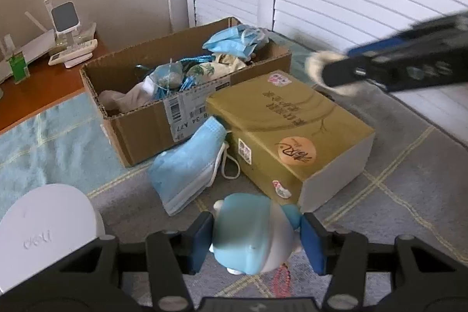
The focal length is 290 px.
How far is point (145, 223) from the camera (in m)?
0.237
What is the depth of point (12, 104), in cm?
46.5
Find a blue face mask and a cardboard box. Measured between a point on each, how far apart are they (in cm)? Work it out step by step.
Blue face mask: at (180, 173), depth: about 23.9 cm
Cardboard box: at (300, 147), depth: about 22.1 cm
Gap across the image: about 10.1 cm
Depth gap = 23.9 - 22.1 = 1.8 cm
Total distance = sqrt(gap across the image^2 + depth gap^2) = sqrt(10.1^2 + 1.8^2) = 10.3 cm
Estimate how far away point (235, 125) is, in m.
0.247
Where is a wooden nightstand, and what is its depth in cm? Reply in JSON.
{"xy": [49, 86], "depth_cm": 50.6}
